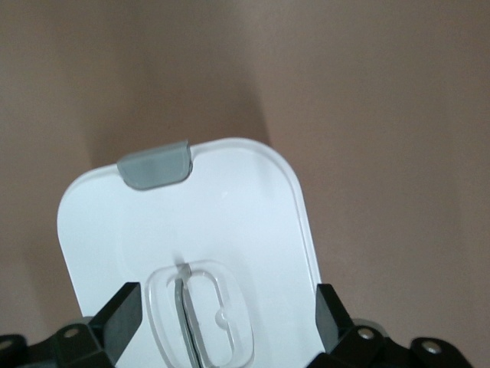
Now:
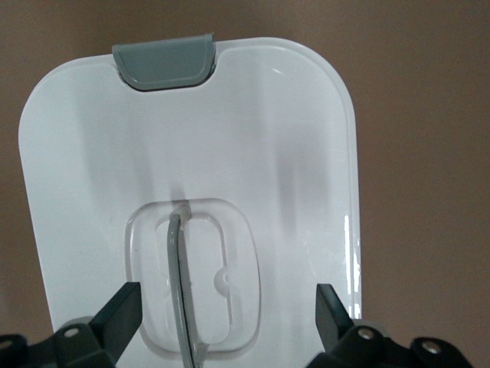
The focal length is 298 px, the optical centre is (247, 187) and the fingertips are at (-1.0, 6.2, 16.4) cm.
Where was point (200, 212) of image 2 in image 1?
[198, 270]
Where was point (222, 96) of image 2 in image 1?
[200, 186]
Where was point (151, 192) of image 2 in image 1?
[160, 260]
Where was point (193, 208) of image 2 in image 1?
[192, 267]
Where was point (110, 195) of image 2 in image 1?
[130, 265]
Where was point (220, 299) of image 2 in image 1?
[222, 332]
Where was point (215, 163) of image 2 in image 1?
[203, 235]
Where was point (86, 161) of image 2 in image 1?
[108, 242]
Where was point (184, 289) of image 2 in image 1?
[191, 325]
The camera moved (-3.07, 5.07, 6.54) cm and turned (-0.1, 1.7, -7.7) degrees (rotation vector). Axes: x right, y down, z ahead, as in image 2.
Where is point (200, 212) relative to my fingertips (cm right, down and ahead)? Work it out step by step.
In image 1: (198, 270)
Lens distortion: small
Corrected for the turn = (198, 270) rotated by (0.1, -1.7, 7.7) degrees = (178, 262)
Shift in y = 262 − 212 = 50 px
Pixels from centre = 262 − 187 = 75 px
Depth = (focal length × move down − pixels from centre × move ahead) ÷ shift = (298 × 5.07 − 75 × 6.54) ÷ 50 = (1510.86 − 490.5) ÷ 50 = 1020.36 ÷ 50 = 20.4 cm
Right of the camera = (x − centre x) × depth ÷ focal length = (200 − 247) × 20.4 ÷ 298 = -3.2 cm
Down from the camera = (y − centre y) × depth ÷ focal length = (212 − 187) × 20.4 ÷ 298 = 1.7 cm
Offset = (right, down, depth) − fingertips = (-3.2, 1.7, 20.4) − (-1.0, 6.2, 16.4) = (-2.2, -4.5, 4.0) cm
Between the fingers? no
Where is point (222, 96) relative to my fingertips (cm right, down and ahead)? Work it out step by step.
In image 1: (200, 186)
Lens distortion: small
Corrected for the turn = (200, 186) rotated by (0.1, -1.7, 7.7) degrees = (192, 179)
Shift in y = 179 − 96 = 83 px
Pixels from centre = 179 − 187 = -8 px
Depth = (focal length × move down − pixels from centre × move ahead) ÷ shift = (298 × 5.07 − (-8) × 6.54) ÷ 83 = (1510.86 − (-52.32)) ÷ 83 = 1563.18 ÷ 83 = 18.8 cm
Right of the camera = (x − centre x) × depth ÷ focal length = (222 − 247) × 18.8 ÷ 298 = -1.6 cm
Down from the camera = (y − centre y) × depth ÷ focal length = (96 − 187) × 18.8 ÷ 298 = -5.7 cm
Offset = (right, down, depth) − fingertips = (-1.6, -5.7, 18.8) − (-1.0, 6.2, 16.4) = (-0.6, -11.9, 2.4) cm
Between the fingers? no
